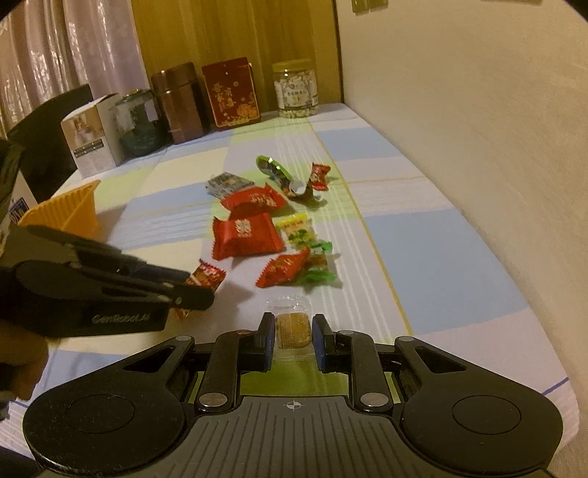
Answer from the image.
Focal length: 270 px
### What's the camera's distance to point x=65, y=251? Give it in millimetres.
Depth: 135 mm.

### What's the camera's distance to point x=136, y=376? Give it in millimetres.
Depth: 61 mm.

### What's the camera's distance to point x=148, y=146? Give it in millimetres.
Depth: 580 mm.

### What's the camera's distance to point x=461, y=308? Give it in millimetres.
Depth: 190 mm.

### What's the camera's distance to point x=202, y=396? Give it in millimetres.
Depth: 58 mm.

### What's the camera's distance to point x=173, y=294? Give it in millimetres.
Depth: 161 mm.

